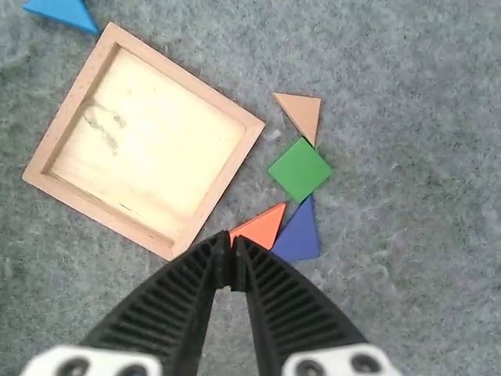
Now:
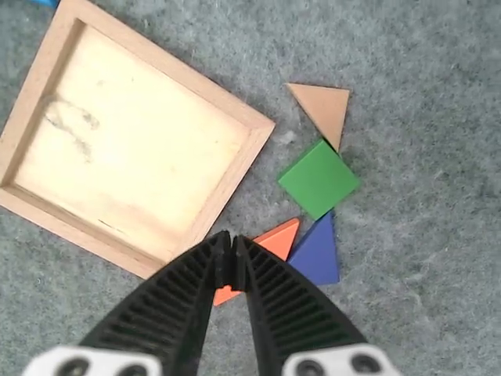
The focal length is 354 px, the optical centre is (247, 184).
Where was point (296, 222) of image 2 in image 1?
[282, 205]
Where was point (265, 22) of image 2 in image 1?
[256, 49]
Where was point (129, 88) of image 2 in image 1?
[151, 95]
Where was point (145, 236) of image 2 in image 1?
[158, 218]
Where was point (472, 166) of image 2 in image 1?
[419, 160]
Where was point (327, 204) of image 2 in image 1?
[307, 189]
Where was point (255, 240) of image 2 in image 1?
[250, 220]
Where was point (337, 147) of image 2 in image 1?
[313, 143]
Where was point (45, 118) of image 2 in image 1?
[83, 118]
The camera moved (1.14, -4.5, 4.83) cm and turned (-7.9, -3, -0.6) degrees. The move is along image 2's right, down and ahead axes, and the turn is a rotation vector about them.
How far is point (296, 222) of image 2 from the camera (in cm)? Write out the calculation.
Match in image 1: (282, 205)
Lens distortion: small
Without the rotation = (282, 205) rotated by (7.9, 3, 0.6) degrees = (301, 157)
Parallax in y = 157 − 222 = -65 px
Pixels from centre = 157 − 184 = -27 px
Depth = (focal length × move down − pixels from centre × move ahead) ÷ parallax = (354 × (-4.5) − (-27) × 4.83) ÷ (-65) = (-1593 − (-130.41)) ÷ (-65) = -1462.59 ÷ (-65) = 22.5 cm
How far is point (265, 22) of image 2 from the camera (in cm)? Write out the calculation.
Match in image 1: (256, 49)
Lens distortion: small
Without the rotation = (256, 49) rotated by (7.9, 3, 0.6) degrees = (278, -11)
Parallax in y = -11 − 22 = -33 px
Pixels from centre = -11 − 184 = -195 px
Depth = (focal length × move down − pixels from centre × move ahead) ÷ parallax = (354 × (-4.5) − (-195) × 4.83) ÷ (-33) = (-1593 − (-941.85)) ÷ (-33) = -651.15 ÷ (-33) = 19.7 cm
